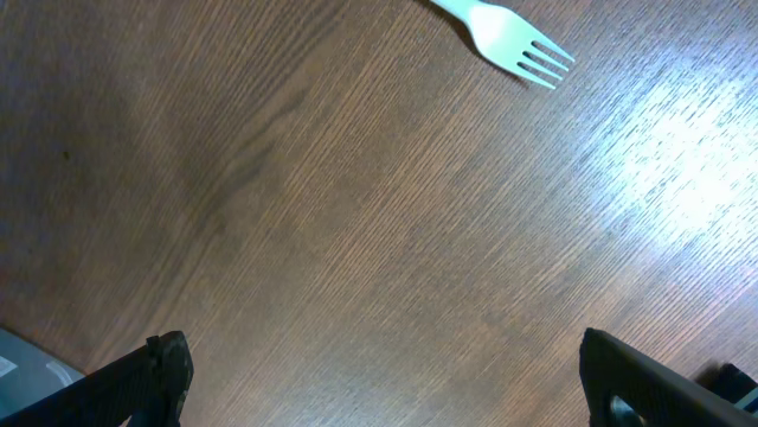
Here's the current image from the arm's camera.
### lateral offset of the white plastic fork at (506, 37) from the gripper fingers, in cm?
6.9 cm to the right, more or less.

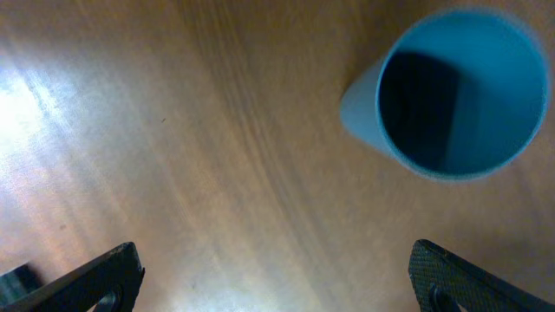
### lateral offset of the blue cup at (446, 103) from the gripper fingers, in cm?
14.6 cm to the right, more or less.

